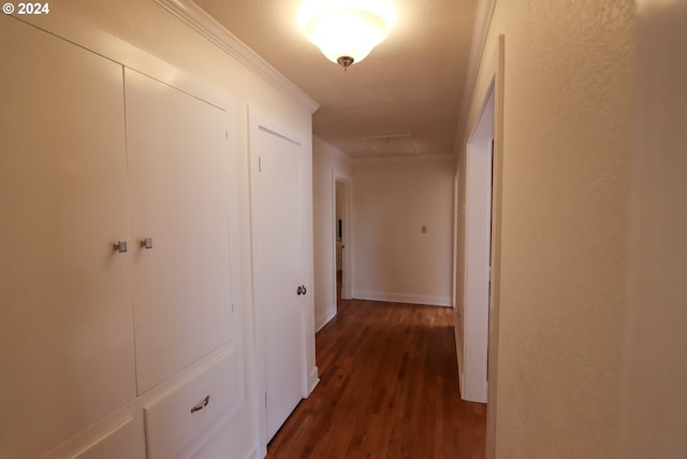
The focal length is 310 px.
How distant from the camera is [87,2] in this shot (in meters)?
0.98

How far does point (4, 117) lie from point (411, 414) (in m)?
2.62

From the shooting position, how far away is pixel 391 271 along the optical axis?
5.21 meters

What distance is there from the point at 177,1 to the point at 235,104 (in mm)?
483

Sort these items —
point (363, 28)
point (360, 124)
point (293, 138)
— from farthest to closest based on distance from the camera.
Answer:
point (360, 124), point (293, 138), point (363, 28)

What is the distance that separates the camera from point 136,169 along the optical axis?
3.66 feet

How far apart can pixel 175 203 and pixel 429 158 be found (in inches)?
169

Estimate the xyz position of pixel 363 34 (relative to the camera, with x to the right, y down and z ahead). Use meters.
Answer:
(0.09, -0.84, 1.34)

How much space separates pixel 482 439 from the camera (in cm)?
206

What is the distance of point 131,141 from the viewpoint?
1094 mm

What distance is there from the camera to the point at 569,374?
542 millimetres

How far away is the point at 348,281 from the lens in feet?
17.6

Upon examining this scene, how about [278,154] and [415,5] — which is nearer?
[415,5]

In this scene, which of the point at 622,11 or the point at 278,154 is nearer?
the point at 622,11

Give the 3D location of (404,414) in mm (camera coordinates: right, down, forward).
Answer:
(448, 1363, 2301)

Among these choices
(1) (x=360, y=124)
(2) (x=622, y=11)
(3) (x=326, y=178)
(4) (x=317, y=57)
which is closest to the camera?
(2) (x=622, y=11)

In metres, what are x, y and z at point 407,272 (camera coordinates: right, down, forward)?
(1.05, 0.71, 5.14)

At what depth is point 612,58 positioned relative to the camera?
42 cm

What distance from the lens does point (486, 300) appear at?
2328mm

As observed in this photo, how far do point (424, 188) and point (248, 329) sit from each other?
3.88m

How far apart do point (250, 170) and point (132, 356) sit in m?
1.06

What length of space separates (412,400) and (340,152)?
132 inches
